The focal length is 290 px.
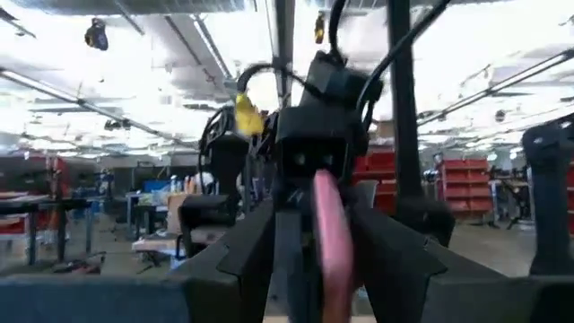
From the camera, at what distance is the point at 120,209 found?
454.6cm

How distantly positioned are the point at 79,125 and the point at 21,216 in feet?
6.020

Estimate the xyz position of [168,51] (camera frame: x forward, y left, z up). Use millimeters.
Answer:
(3653, 1527, 1418)

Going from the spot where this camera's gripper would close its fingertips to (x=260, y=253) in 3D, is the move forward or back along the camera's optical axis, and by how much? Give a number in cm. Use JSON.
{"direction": "back", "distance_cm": 3.8}

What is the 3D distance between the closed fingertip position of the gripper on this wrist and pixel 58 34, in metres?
4.024

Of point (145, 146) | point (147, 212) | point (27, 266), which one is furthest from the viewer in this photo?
point (145, 146)

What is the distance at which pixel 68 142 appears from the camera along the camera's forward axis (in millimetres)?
4529

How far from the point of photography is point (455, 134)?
16.405 feet

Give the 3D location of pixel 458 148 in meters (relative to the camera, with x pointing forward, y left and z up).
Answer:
(4.981, -2.932, 0.263)

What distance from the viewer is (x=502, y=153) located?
4.839 meters

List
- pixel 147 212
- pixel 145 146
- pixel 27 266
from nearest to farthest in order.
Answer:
pixel 27 266 < pixel 147 212 < pixel 145 146

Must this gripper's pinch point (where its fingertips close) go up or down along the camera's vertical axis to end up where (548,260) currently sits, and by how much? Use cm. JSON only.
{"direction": "down", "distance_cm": 14.8}

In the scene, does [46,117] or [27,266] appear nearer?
[27,266]

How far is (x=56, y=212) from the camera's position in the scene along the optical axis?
3633 mm

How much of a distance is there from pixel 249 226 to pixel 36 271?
170.85 inches

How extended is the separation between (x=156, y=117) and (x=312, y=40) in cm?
291.2

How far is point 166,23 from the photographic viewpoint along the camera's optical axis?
10.321 ft

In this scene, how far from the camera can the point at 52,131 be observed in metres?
4.447

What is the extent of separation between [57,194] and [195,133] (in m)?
2.179

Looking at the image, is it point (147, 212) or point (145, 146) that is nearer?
point (147, 212)

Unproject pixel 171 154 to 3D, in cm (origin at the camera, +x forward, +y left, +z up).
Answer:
(497.6, 201.0, 15.4)

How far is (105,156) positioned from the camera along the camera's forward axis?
185.54 inches

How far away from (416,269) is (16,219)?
4.393 metres

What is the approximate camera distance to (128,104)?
4.773 metres

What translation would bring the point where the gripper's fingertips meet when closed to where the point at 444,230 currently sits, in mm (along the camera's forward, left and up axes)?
(90, -98, -27)

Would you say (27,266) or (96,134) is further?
(96,134)

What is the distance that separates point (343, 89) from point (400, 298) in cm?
19.3
